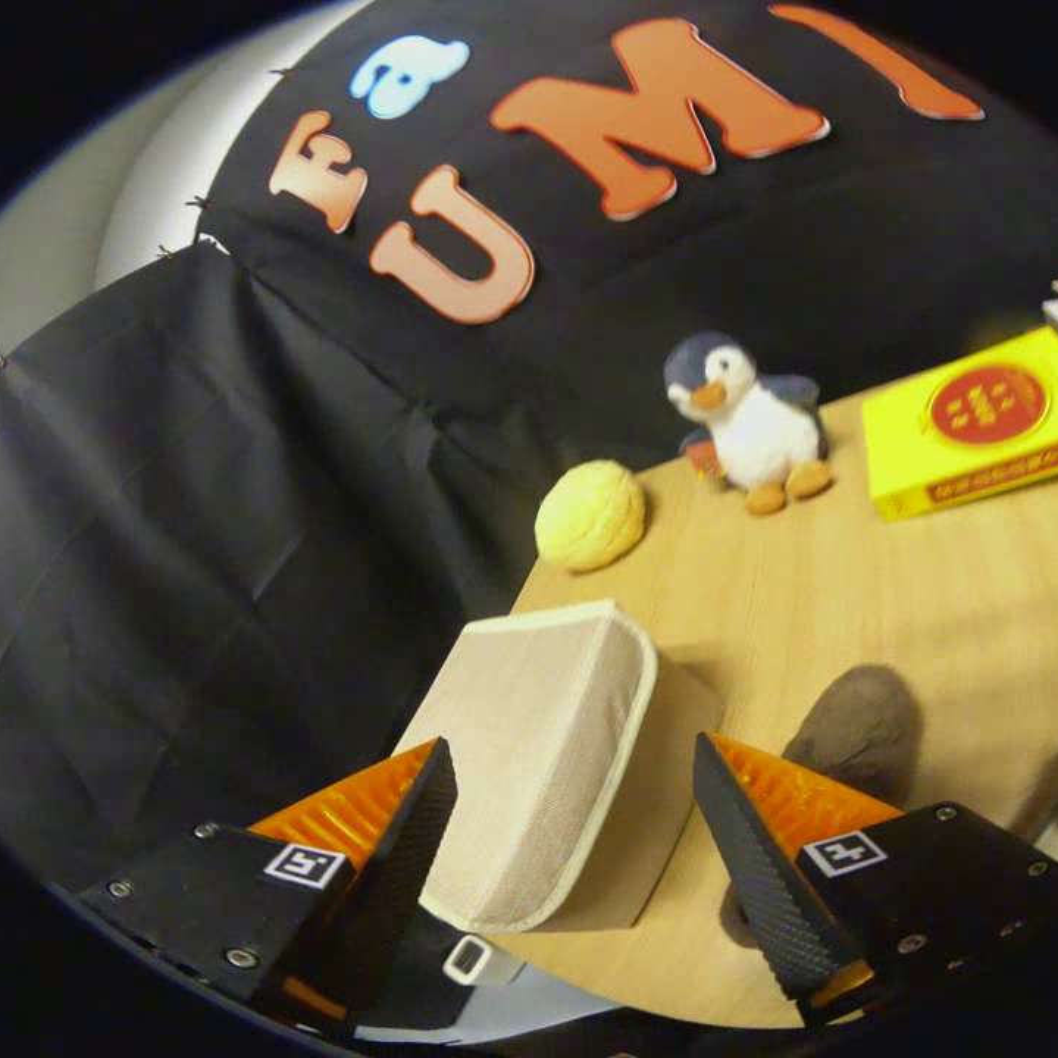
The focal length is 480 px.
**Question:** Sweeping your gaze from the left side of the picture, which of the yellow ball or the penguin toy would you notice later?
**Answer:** the penguin toy

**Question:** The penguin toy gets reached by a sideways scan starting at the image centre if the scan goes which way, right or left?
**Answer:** right

